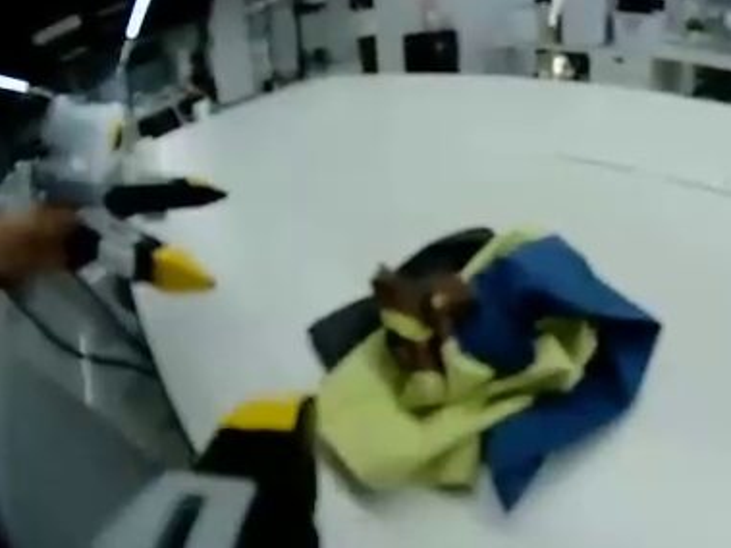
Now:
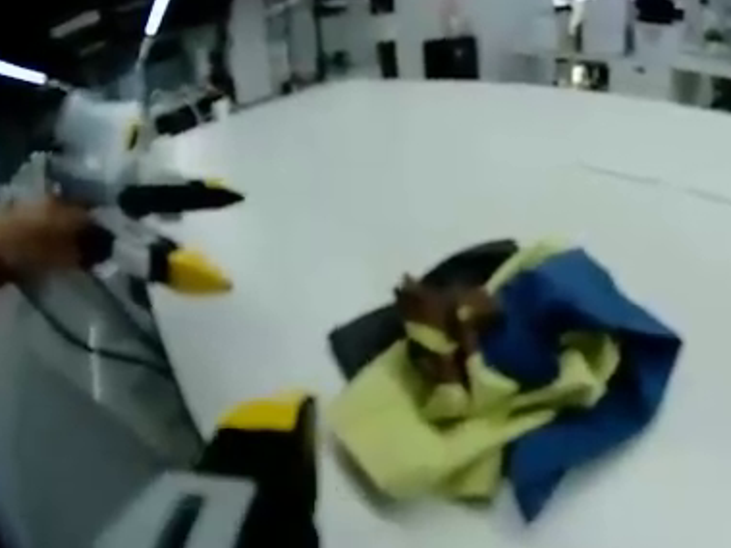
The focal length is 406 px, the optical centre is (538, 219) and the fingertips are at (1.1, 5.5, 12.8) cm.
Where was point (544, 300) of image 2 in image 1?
[519, 286]
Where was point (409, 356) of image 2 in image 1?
[387, 345]
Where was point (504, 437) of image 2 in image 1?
[481, 423]
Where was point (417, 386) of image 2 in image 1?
[394, 375]
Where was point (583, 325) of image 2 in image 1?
[559, 310]
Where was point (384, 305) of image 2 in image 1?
[363, 297]
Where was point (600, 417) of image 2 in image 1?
[579, 401]
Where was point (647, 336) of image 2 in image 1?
[624, 321]
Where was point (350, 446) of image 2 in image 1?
[329, 437]
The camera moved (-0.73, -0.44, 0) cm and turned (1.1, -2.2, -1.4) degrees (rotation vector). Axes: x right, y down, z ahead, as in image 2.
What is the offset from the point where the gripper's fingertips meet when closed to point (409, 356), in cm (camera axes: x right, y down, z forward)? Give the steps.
In image 1: (387, 345)
Lens distortion: too large to triangulate
Depth ≈ 23.1 cm
Right of the camera ≈ -7.9 cm
Down from the camera ≈ 8.4 cm
Offset = (right, down, depth) − fingertips = (-7.9, 8.4, 23.1) − (1.1, 5.5, 12.8) = (-9.0, 2.9, 10.3) cm
Is that point where the fingertips would close? no
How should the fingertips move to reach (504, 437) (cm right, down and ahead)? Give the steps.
In image 1: (481, 423)
Lens distortion: too large to triangulate
Depth ≈ 19.3 cm
Right of the camera ≈ -1.8 cm
Down from the camera ≈ 11.6 cm
Offset = (right, down, depth) − fingertips = (-1.8, 11.6, 19.3) − (1.1, 5.5, 12.8) = (-2.9, 6.1, 6.5) cm
Is that point where the fingertips would close? no
